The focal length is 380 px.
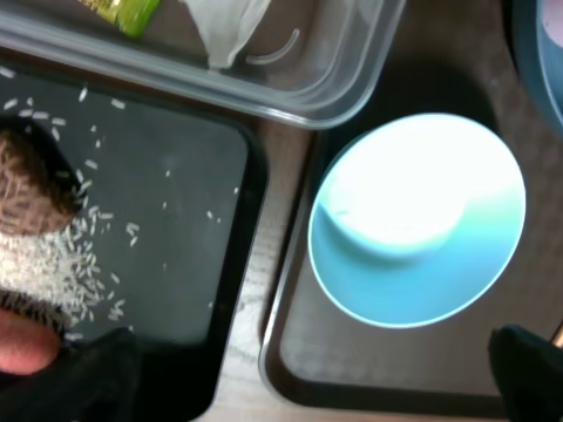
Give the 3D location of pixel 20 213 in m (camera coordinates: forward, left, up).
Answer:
(0.195, 0.126, -0.001)

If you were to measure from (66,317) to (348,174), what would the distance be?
7.49 inches

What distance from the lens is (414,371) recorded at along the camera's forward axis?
285 mm

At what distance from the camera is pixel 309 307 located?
0.838 feet

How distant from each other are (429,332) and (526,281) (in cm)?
8.1

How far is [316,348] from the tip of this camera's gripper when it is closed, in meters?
0.186

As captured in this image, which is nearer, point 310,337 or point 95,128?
point 95,128

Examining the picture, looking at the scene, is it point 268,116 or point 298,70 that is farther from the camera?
point 298,70

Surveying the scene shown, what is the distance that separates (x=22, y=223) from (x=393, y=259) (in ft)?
0.673

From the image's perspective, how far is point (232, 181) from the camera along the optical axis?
0.220 meters

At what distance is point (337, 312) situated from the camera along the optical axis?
0.259m

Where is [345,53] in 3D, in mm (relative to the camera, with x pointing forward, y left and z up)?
(123, -21, 52)

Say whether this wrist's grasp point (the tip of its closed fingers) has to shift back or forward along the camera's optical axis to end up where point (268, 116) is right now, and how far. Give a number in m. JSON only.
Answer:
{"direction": "forward", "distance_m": 0.022}

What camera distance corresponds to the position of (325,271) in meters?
0.205

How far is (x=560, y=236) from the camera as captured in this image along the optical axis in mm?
255

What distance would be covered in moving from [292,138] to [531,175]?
16.1 centimetres

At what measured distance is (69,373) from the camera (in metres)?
0.074

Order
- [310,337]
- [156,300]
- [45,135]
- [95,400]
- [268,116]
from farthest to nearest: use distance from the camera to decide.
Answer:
[310,337] → [156,300] → [45,135] → [268,116] → [95,400]

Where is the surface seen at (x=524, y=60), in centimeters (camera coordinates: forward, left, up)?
(18.6, -12.6, 7.8)

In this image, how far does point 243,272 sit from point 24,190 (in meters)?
0.118

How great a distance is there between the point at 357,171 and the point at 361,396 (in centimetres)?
17.9

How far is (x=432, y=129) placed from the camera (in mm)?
206

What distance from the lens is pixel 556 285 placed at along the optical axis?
26.9cm

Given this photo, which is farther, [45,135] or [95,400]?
[45,135]

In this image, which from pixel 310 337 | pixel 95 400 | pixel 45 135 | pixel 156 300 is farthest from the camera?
pixel 310 337

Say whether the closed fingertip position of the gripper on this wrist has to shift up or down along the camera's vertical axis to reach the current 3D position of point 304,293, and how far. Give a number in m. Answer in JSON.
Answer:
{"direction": "down", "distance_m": 0.021}

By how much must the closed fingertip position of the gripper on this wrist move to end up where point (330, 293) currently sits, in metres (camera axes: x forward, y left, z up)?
(0.102, -0.018, -0.009)
